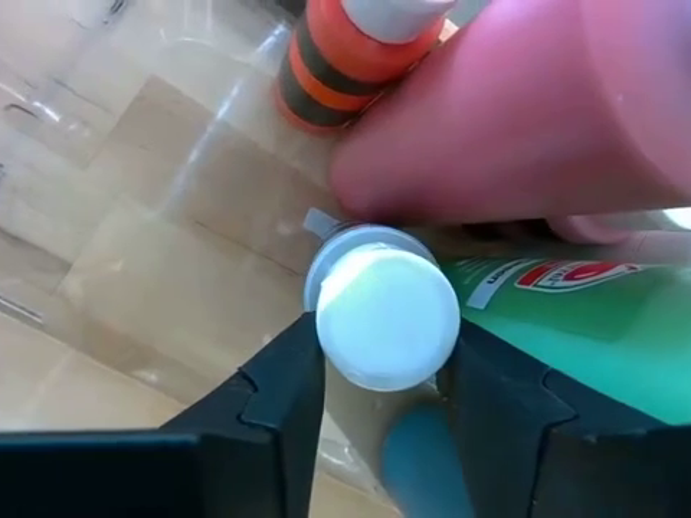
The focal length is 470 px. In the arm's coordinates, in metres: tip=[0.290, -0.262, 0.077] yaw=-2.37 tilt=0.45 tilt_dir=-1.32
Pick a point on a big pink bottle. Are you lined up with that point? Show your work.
Big pink bottle: pixel (592, 107)
Spot straight below the gripper: (390, 333)
Error right in the image ≈ 0.010 m
Error up in the image ≈ 0.036 m
Image right, in the arm's axes = (cos(yaw), sin(yaw)) = (cos(-2.37), sin(-2.37)) = (-0.717, -0.697)
Image up, in the arm's axes = (-sin(yaw), cos(yaw)) = (0.697, -0.717)
Move = error right * image right + error up * image up = 0.010 * (-0.717, -0.697) + 0.036 * (0.697, -0.717) = (0.018, -0.033) m
New position = tip + move = (0.290, -0.262) + (0.018, -0.033) = (0.308, -0.295) m
Distance to move = sqrt(0.018^2 + (-0.033)^2) = 0.038 m
Lined up (within 0.02 m)? 0.038 >= 0.02, so no
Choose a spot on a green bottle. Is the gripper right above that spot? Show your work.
Green bottle: pixel (681, 338)
Spot straight below the gripper: (390, 333)
Error right in the image ≈ 0.033 m
Error up in the image ≈ 0.004 m
Image right, in the arm's axes = (cos(yaw), sin(yaw)) = (cos(-2.37), sin(-2.37)) = (-0.717, -0.697)
Image up, in the arm's axes = (-sin(yaw), cos(yaw)) = (0.697, -0.717)
Move = error right * image right + error up * image up = 0.033 * (-0.717, -0.697) + 0.004 * (0.697, -0.717) = (-0.021, -0.026) m
New position = tip + move = (0.290, -0.262) + (-0.021, -0.026) = (0.269, -0.288) m
Distance to move = sqrt((-0.021)^2 + (-0.026)^2) = 0.033 m
Lined up (within 0.02 m)? 0.033 >= 0.02, so no
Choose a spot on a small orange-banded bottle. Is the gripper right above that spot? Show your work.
Small orange-banded bottle: pixel (362, 42)
Spot straight below the gripper: (390, 333)
Error right in the image ≈ -0.007 m
Error up in the image ≈ 0.069 m
Image right, in the arm's axes = (cos(yaw), sin(yaw)) = (cos(-2.37), sin(-2.37)) = (-0.717, -0.697)
Image up, in the arm's axes = (-sin(yaw), cos(yaw)) = (0.697, -0.717)
Move = error right * image right + error up * image up = -0.007 * (-0.717, -0.697) + 0.069 * (0.697, -0.717) = (0.053, -0.045) m
New position = tip + move = (0.290, -0.262) + (0.053, -0.045) = (0.343, -0.307) m
Distance to move = sqrt(0.053^2 + (-0.045)^2) = 0.070 m
Lined up (within 0.02 m)? 0.070 >= 0.02, so no
